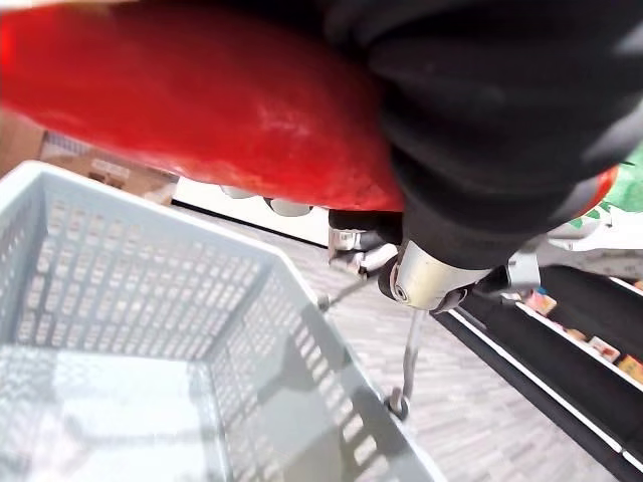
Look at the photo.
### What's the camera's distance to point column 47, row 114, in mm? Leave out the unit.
72

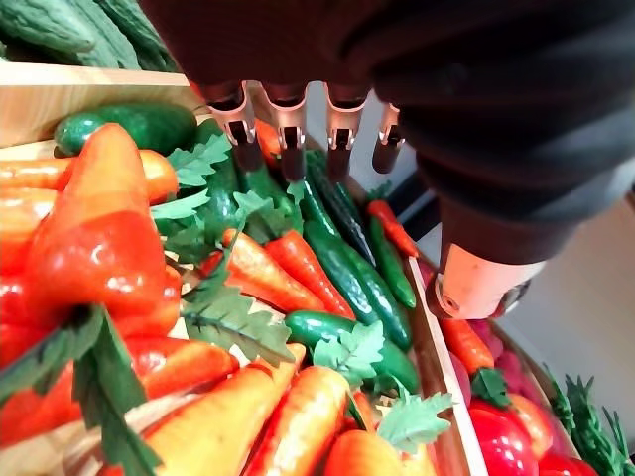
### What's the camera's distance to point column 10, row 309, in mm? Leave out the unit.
113

